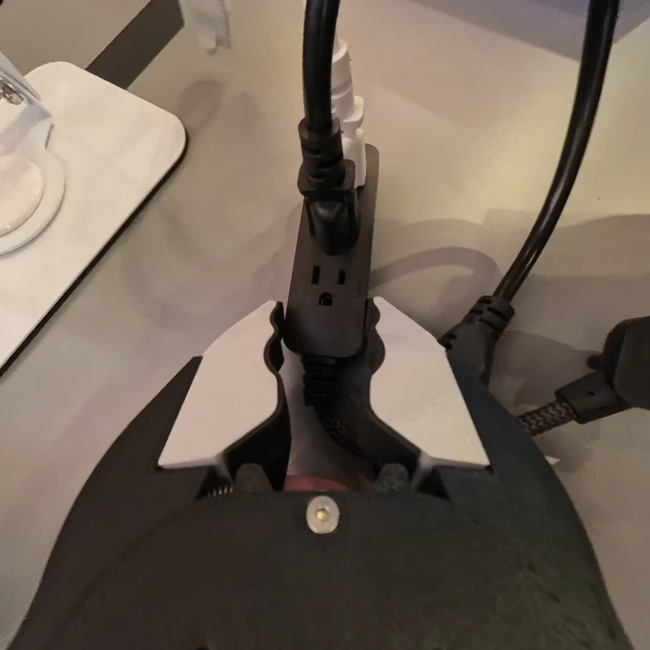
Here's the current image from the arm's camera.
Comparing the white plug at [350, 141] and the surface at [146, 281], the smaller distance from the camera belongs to the white plug at [350, 141].
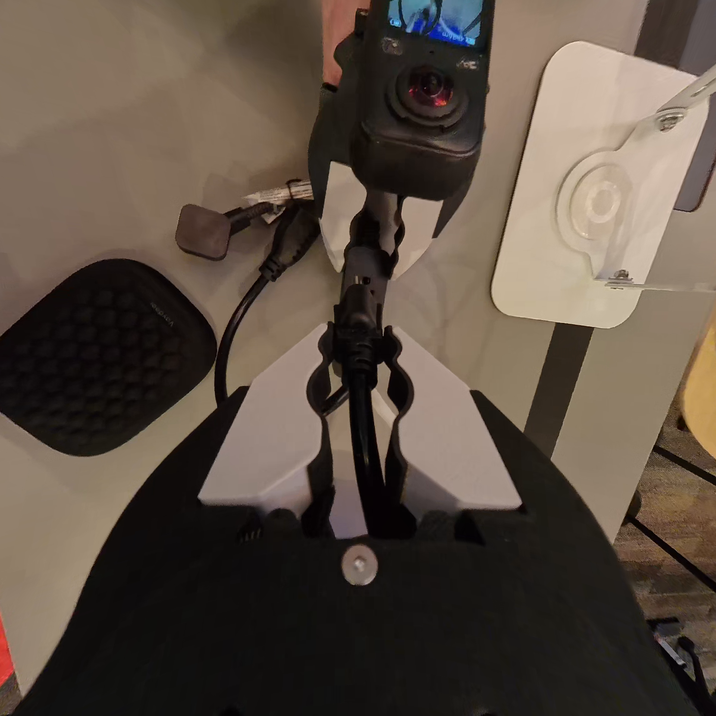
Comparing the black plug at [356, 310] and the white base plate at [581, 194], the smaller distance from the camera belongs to the black plug.
